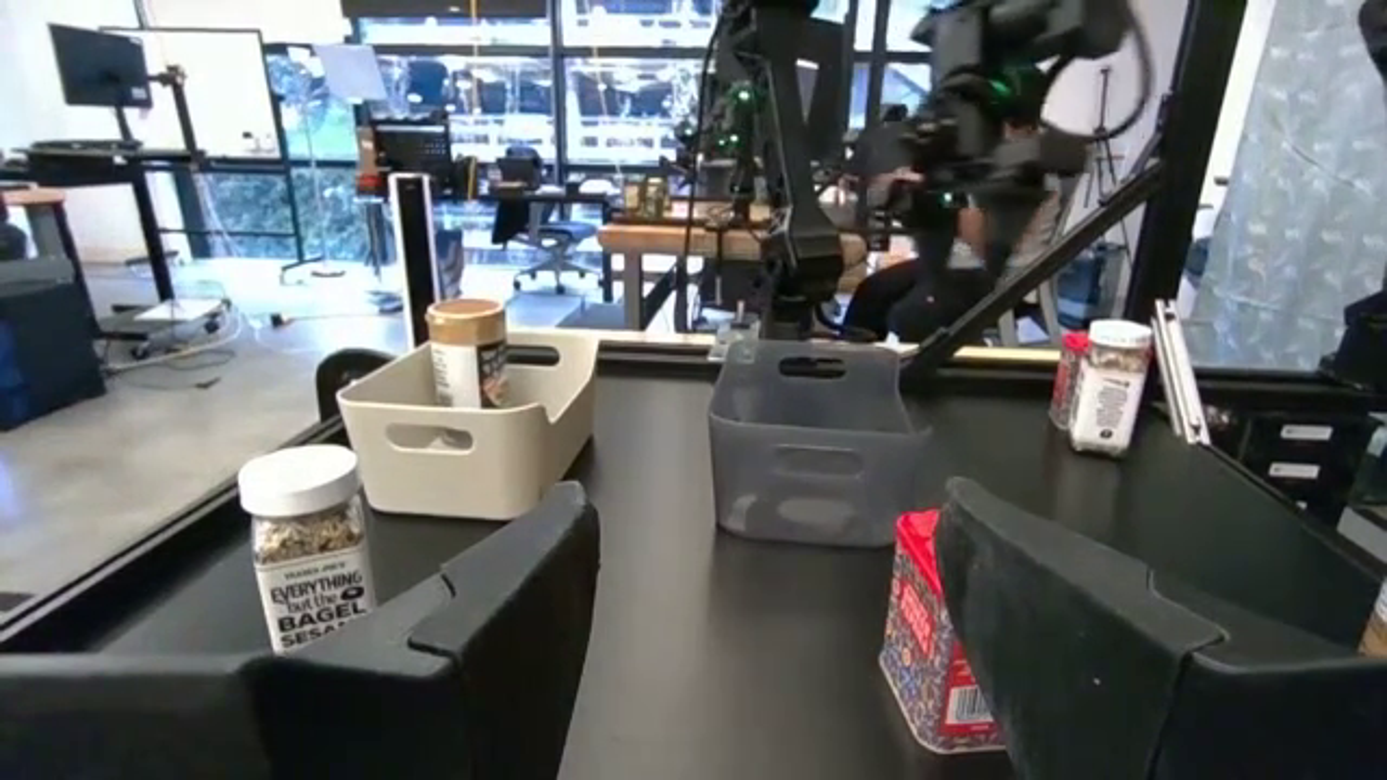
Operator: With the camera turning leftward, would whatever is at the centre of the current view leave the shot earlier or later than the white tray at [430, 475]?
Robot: earlier
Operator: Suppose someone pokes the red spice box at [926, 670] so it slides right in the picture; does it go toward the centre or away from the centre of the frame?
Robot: away from the centre
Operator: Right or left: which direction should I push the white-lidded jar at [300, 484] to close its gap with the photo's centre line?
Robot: right
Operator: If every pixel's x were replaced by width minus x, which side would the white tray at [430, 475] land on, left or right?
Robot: right
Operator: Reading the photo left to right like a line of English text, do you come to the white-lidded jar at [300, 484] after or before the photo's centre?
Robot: before
